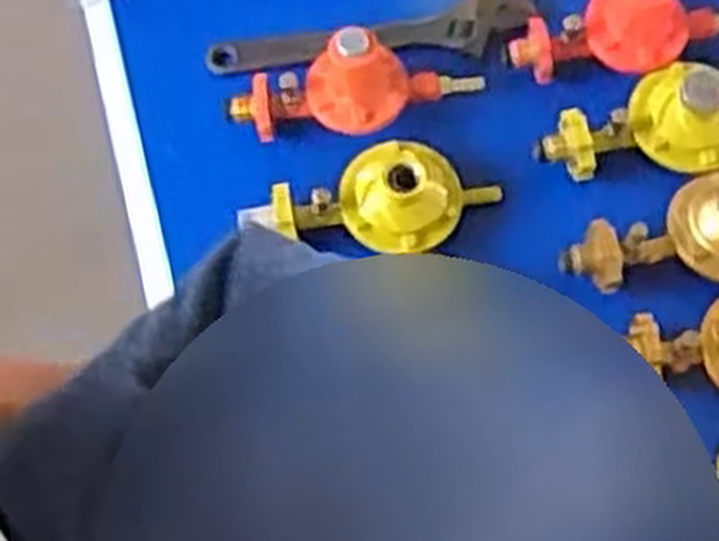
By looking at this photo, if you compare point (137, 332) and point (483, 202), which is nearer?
point (137, 332)

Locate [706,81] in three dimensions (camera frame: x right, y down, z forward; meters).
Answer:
(0.242, -0.132, 0.847)

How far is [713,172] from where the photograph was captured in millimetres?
843

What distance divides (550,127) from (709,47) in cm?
13.8

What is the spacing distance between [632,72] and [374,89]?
0.615ft

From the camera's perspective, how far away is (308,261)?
434mm

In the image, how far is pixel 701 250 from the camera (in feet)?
2.661

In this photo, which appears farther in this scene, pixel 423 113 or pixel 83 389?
pixel 423 113

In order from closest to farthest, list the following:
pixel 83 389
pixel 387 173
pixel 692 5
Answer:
pixel 83 389 < pixel 387 173 < pixel 692 5

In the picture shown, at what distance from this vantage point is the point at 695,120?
2.751ft

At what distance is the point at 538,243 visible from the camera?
0.844 m

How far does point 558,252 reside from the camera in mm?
840

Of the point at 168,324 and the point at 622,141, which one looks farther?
the point at 622,141

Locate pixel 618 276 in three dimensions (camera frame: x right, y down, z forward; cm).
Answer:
(17.6, 0.4, 82.4)

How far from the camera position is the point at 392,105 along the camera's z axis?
867mm

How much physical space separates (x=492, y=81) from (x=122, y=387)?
0.540 m

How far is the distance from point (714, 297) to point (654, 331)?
0.158 feet

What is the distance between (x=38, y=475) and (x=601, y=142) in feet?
1.797

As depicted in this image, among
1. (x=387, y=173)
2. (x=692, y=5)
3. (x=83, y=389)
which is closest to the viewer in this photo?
(x=83, y=389)

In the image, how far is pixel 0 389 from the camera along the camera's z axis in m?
0.461

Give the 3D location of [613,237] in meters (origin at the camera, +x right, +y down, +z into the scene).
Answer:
(0.173, -0.023, 0.827)

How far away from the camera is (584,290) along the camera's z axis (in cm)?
82.6

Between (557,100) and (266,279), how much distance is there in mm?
504
